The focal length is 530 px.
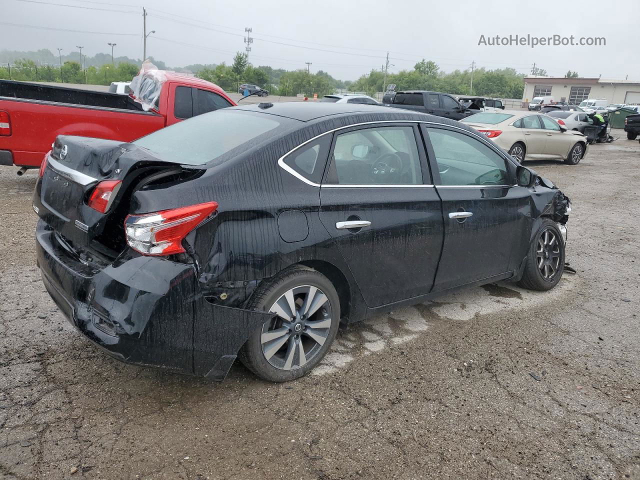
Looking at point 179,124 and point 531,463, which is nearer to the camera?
point 531,463

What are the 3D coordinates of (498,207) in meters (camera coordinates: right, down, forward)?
(1.43, -0.26, 4.24)

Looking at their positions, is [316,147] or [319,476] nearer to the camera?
[319,476]

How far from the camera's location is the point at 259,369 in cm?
305

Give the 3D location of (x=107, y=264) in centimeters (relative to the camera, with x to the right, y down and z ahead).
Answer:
(-112, 13, 280)

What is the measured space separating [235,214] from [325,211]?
597mm

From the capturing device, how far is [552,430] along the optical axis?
9.71 ft

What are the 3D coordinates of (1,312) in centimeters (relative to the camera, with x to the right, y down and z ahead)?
(-236, 53, 391)

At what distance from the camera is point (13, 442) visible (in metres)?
2.54

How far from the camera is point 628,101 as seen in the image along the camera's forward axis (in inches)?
2879

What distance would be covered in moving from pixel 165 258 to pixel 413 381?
5.72ft

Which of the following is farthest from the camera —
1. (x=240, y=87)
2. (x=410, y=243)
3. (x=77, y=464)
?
(x=240, y=87)

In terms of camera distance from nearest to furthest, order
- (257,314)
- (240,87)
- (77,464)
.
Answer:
(77,464)
(257,314)
(240,87)

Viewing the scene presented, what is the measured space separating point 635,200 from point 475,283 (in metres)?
7.90

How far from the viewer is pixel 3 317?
3.83m

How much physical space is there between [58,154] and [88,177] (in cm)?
59

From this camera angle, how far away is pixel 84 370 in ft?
10.6

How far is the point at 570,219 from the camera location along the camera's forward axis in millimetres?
8227

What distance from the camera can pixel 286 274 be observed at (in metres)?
2.99

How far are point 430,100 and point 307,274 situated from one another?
17383 millimetres

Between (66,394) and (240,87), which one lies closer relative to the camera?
(66,394)

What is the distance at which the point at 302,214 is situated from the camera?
3.04m

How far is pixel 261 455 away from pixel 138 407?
0.78m
